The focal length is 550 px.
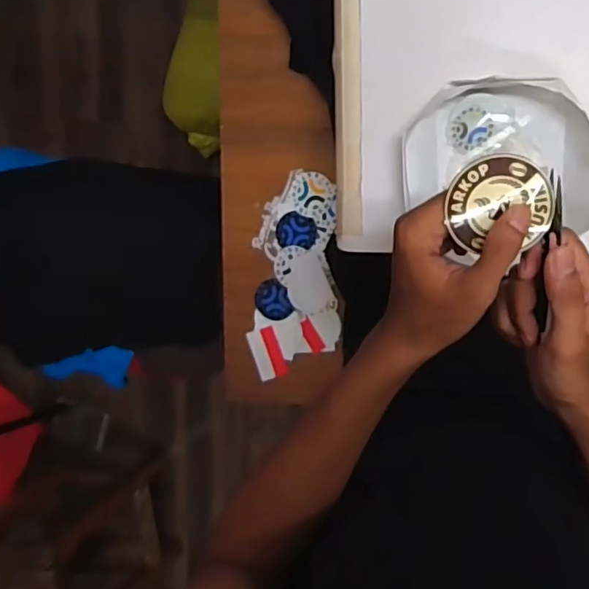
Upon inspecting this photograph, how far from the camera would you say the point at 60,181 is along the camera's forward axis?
4.708ft

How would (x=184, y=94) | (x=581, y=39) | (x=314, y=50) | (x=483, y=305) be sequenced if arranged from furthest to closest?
1. (x=184, y=94)
2. (x=314, y=50)
3. (x=581, y=39)
4. (x=483, y=305)

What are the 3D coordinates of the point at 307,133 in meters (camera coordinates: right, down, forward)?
(0.022, -0.219, 0.734)

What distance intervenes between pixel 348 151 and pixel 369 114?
0.140 ft

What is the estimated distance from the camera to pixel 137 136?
1.76m

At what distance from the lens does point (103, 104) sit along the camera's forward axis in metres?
1.77

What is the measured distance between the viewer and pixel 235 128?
0.74 m

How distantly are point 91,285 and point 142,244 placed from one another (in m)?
0.22

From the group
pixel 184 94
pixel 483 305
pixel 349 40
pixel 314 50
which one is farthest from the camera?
pixel 184 94

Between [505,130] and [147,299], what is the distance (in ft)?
5.00

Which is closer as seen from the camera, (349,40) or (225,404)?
(349,40)

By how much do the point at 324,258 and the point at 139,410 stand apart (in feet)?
3.85

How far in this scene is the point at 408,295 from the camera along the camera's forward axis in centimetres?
36.2

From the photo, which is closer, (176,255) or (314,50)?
(314,50)

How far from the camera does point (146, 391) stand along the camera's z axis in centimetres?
171.6

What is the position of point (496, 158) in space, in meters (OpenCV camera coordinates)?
(0.124, -0.084, 0.317)

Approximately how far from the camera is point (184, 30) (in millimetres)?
1447

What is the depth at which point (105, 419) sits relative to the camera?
1821 mm

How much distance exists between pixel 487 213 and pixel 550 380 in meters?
0.12

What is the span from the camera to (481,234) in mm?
336

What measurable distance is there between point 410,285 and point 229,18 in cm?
55.3

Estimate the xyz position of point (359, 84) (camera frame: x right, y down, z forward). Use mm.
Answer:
(69, -215, 546)
